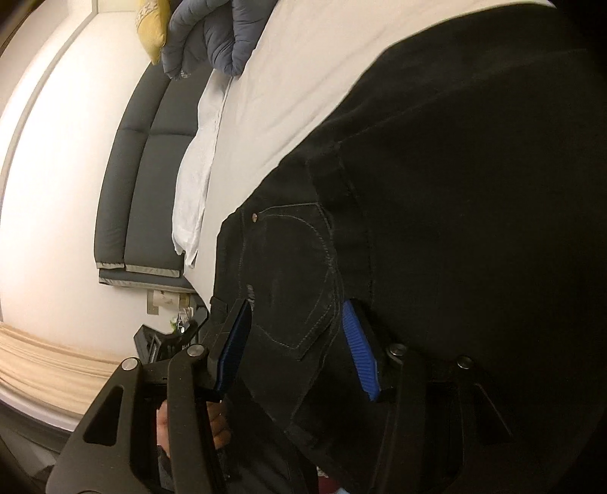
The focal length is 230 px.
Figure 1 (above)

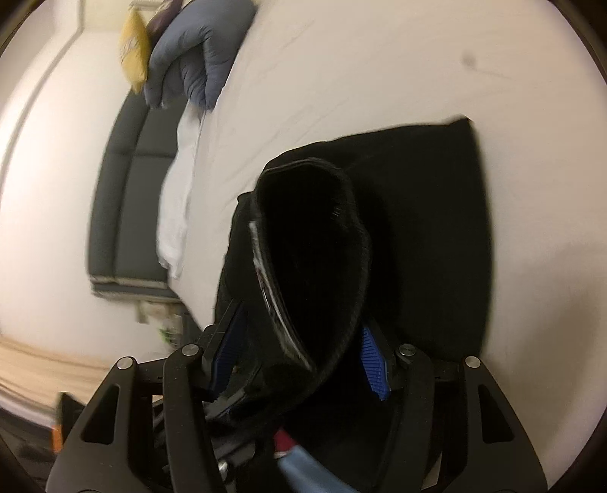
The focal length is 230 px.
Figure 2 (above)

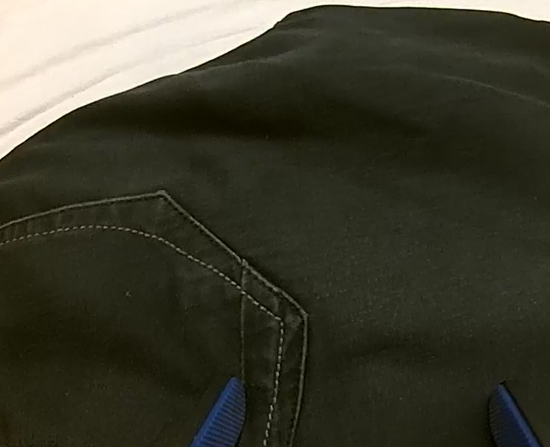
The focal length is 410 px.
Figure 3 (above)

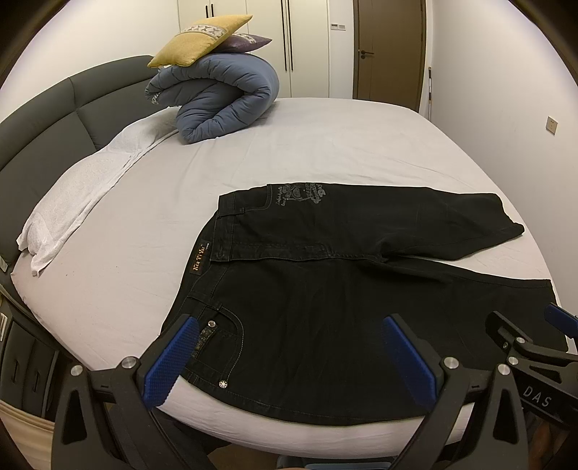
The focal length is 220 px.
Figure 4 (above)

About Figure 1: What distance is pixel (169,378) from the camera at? 5.9 cm
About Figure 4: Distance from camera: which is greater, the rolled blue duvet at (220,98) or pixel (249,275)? the rolled blue duvet at (220,98)
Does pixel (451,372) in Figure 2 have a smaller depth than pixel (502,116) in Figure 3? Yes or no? yes
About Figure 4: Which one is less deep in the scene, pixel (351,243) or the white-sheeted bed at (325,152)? pixel (351,243)
